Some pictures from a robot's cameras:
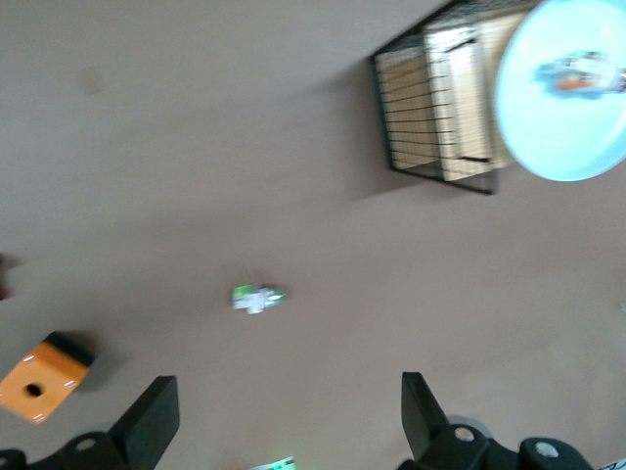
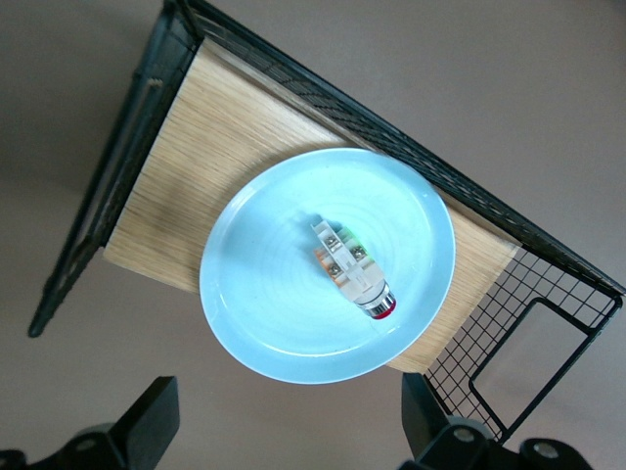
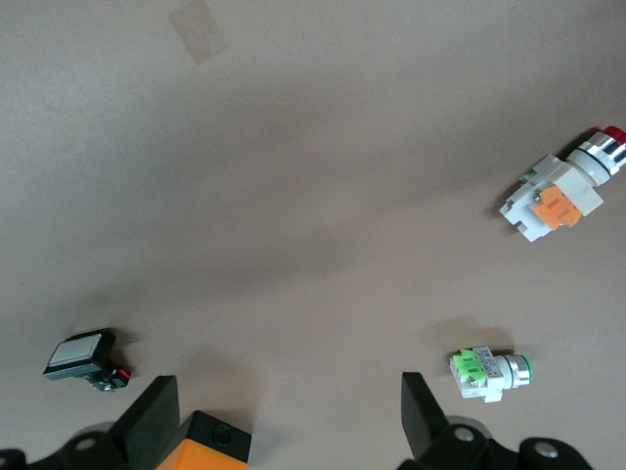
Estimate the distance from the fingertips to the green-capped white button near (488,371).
226 millimeters.
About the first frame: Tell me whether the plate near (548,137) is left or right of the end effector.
Right.
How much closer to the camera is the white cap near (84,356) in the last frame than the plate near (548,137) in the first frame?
82 millimeters.
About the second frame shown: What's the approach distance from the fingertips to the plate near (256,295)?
114 millimeters.
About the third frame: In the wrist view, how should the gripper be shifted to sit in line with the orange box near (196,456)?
102 millimeters to the left; 157 millimeters down.
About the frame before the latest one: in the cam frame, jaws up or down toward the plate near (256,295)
Up.
